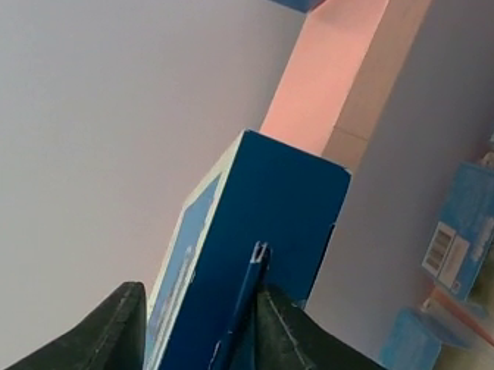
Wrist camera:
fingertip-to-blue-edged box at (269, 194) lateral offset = 0.021 metres to the right
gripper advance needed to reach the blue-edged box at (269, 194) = 0.017 metres
